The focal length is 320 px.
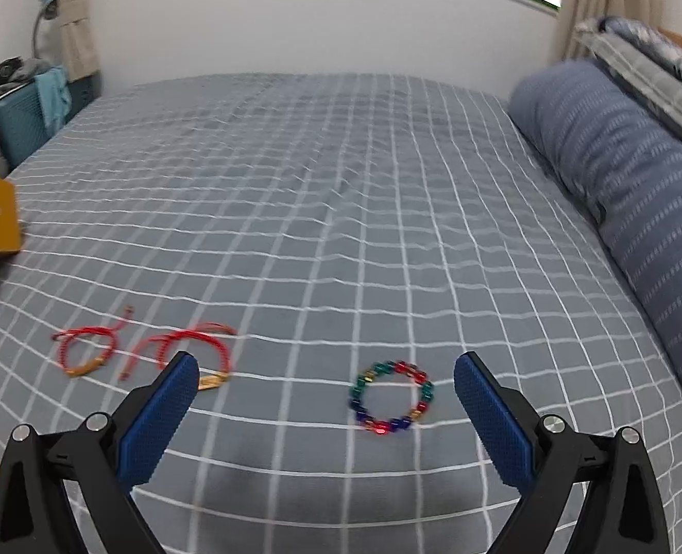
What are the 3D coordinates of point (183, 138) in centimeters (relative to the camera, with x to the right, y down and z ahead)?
(-35.6, -31.3, 60.6)

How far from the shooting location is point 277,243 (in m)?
0.362

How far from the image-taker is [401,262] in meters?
0.354

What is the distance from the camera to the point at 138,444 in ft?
0.200

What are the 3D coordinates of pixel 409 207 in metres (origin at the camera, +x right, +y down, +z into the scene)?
(0.100, -0.100, 0.444)

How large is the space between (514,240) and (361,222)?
22.2 centimetres

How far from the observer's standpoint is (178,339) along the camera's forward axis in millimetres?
252

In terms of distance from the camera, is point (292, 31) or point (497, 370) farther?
point (292, 31)

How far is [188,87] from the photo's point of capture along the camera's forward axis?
0.787 m

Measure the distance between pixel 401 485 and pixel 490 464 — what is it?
0.230 feet

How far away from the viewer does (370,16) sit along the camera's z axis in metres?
0.711

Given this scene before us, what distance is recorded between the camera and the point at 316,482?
180 millimetres

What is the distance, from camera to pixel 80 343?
23.0 cm

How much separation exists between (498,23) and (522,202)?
693mm

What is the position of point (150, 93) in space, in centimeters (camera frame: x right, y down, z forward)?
(-62.8, -60.4, 78.0)

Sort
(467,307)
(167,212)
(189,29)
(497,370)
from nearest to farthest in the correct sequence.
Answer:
(497,370)
(467,307)
(167,212)
(189,29)

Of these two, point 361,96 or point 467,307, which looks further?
point 361,96

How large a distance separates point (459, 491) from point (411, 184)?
441mm

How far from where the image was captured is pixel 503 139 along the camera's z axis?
2.176 feet

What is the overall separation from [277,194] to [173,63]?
2.902 ft

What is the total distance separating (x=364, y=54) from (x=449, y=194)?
0.648 m

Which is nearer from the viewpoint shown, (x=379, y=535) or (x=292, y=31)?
(x=379, y=535)

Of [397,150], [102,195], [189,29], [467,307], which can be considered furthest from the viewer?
[189,29]
